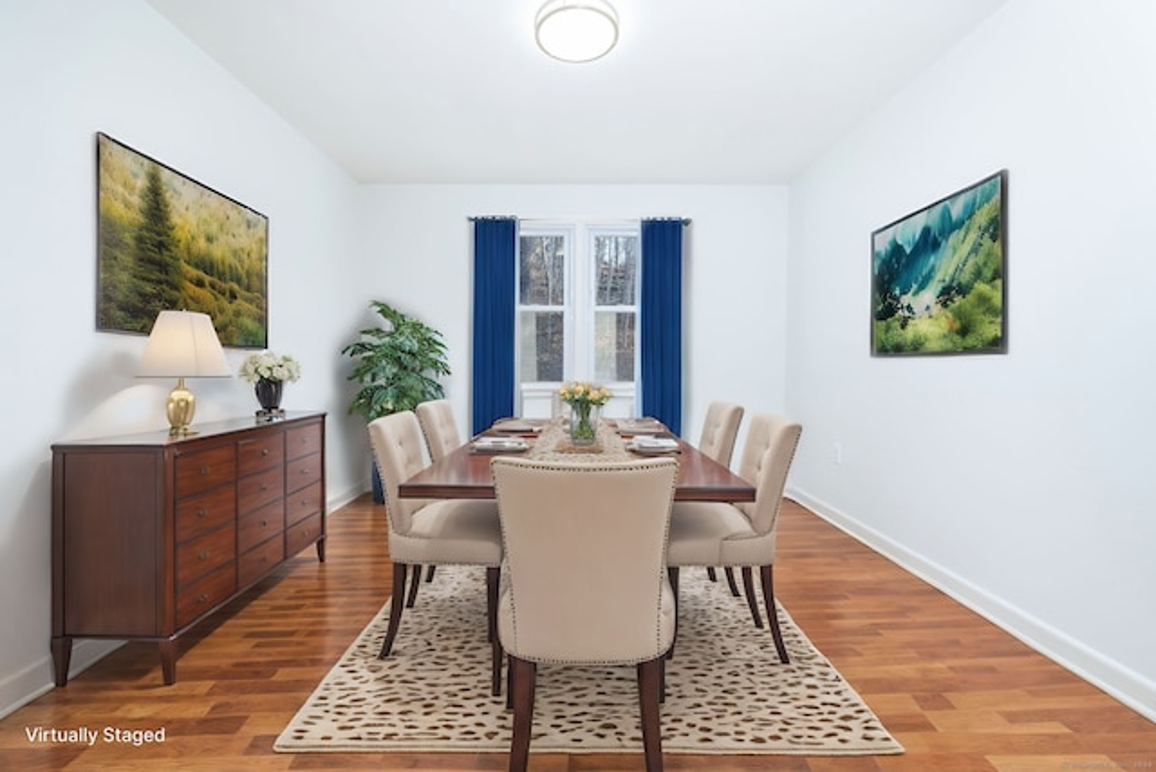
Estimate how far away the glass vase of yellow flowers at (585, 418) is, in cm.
272.1
